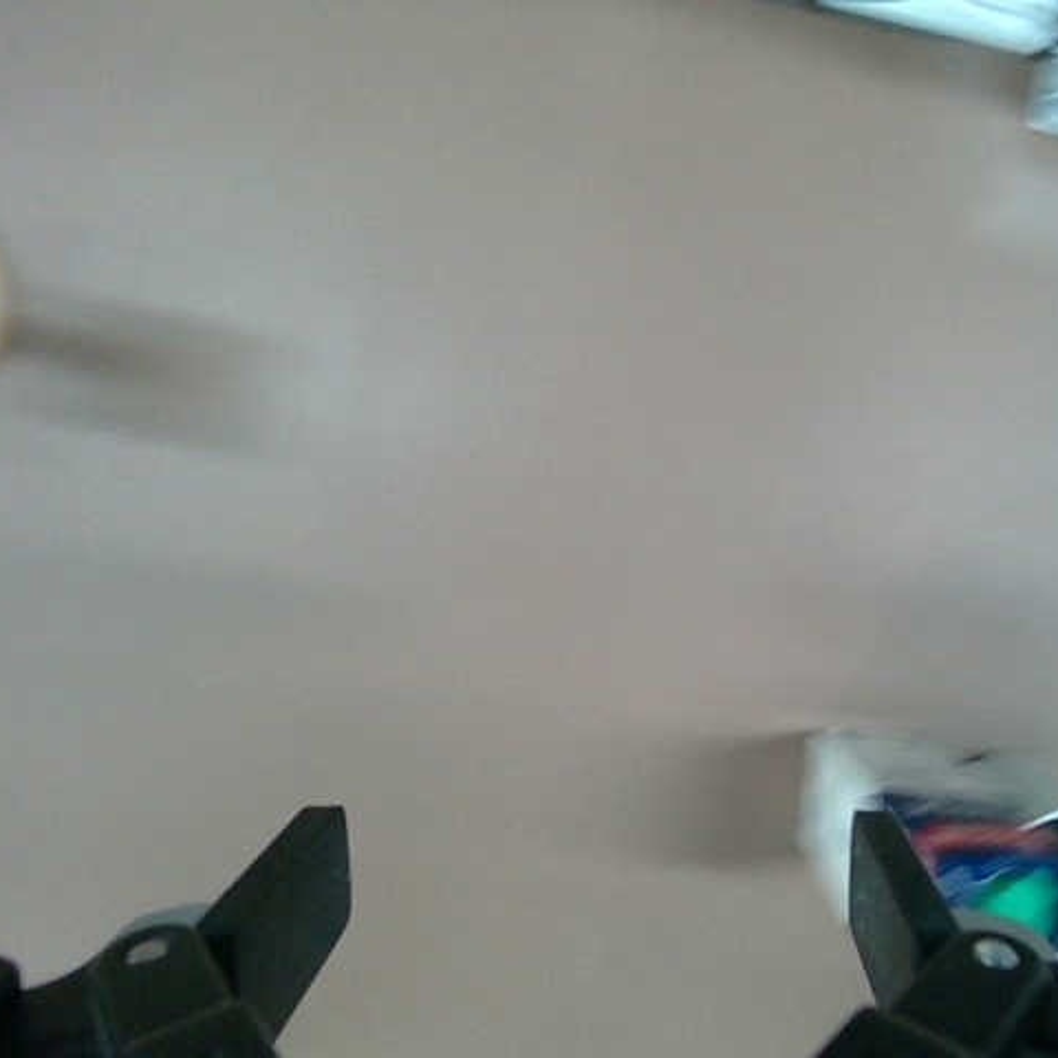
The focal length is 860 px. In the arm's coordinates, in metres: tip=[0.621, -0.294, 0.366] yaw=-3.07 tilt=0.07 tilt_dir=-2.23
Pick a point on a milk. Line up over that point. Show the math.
Milk: pixel (944, 838)
Going straight down, the gripper lands at: (611, 616)
Error right in the picture ≈ 0.171 m
Error up in the picture ≈ -0.108 m
Picture right, in the arm's axes = (cos(yaw), sin(yaw)) = (cos(-3.07), sin(-3.07)) = (-0.997, -0.072)
Picture up, in the arm's axes = (-sin(yaw), cos(yaw)) = (0.072, -0.997)
Move = error right × picture right + error up × picture up = 0.171 × (-0.997, -0.072) + (-0.108) × (0.072, -0.997) = (-0.178, 0.095) m
Target = tip + move = (0.621, -0.294) + (-0.178, 0.095) = (0.443, -0.199) m
Length of the move = √((-0.178)² + 0.095²) = 0.202 m
Already lined up (within 0.02 m)? 0.202 ≥ 0.02, so no
